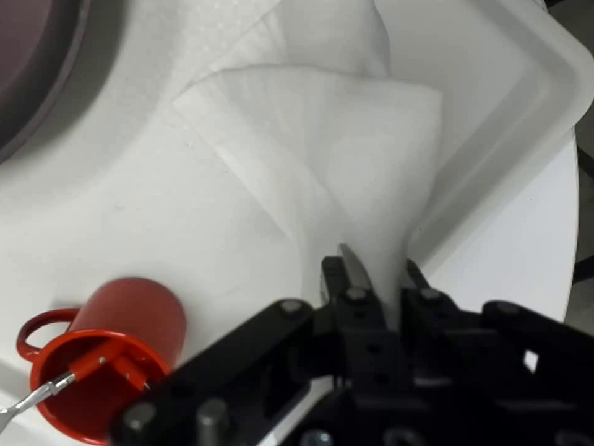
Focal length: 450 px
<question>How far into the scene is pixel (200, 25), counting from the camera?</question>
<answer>roughly 283 mm</answer>
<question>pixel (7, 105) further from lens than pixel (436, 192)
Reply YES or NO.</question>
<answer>NO</answer>
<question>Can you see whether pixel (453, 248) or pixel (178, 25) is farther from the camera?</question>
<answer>pixel (453, 248)</answer>
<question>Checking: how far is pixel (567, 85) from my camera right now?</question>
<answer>roughly 298 mm</answer>
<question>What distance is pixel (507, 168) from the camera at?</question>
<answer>roughly 310 mm</answer>
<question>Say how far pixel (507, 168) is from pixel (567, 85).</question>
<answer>roughly 62 mm</answer>
